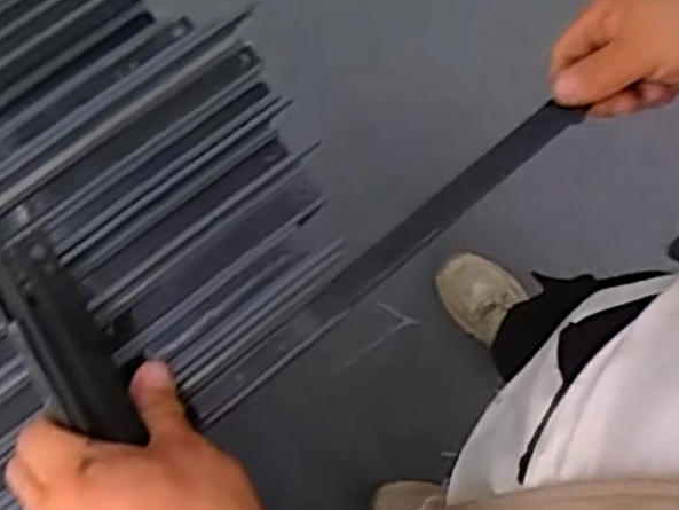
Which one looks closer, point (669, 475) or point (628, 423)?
point (669, 475)

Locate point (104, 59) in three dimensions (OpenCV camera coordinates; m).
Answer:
(-0.132, -0.110, 0.493)

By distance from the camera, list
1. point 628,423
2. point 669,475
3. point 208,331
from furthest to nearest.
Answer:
point 208,331
point 628,423
point 669,475

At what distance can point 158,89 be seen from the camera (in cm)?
49.5

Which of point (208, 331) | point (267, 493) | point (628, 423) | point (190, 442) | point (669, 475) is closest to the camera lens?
point (669, 475)

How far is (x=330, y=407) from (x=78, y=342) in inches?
38.47

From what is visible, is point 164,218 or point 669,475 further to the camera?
point 164,218

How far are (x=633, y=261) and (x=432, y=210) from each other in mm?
1118

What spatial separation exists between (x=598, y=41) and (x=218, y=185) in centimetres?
23.4

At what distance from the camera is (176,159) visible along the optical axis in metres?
0.50

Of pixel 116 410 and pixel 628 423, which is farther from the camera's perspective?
pixel 116 410

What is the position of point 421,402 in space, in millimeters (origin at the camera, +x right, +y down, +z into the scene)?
(128, 229, 1380)

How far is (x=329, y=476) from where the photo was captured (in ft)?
4.42

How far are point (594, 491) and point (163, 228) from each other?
0.27 m

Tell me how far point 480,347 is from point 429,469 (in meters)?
0.20

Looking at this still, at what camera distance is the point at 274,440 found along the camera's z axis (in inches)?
52.84

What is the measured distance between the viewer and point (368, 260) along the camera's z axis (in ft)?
1.65

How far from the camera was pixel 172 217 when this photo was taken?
1.637ft

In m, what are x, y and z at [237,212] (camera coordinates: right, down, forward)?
(-0.058, -0.024, 0.503)

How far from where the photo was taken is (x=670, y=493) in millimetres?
298

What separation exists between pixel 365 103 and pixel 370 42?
0.17 meters

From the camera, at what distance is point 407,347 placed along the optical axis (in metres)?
1.38

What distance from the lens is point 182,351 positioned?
491 mm
